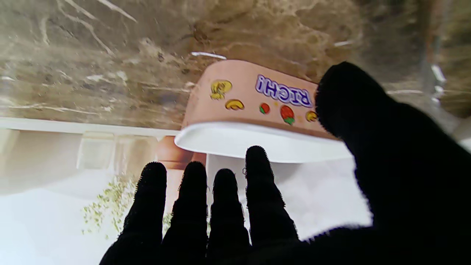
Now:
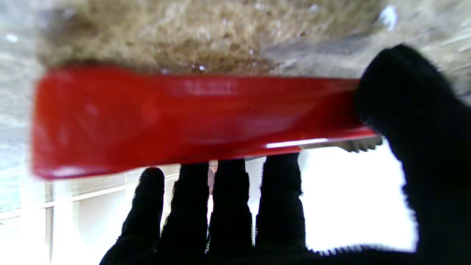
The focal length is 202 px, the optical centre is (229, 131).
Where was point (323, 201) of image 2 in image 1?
[304, 215]
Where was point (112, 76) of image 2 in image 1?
out of view
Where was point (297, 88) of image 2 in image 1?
moved
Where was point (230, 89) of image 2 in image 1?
moved
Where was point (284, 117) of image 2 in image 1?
moved
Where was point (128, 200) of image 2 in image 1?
[81, 148]
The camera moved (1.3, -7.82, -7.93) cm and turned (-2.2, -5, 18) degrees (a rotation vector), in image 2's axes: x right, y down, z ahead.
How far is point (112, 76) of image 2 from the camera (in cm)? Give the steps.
Same point in image 1: out of view, so can't triangulate
Estimated depth ≈ 5.6 cm
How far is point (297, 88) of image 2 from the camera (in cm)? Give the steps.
Same point in image 1: it moved, so can't triangulate
Estimated depth ≈ 7.6 cm
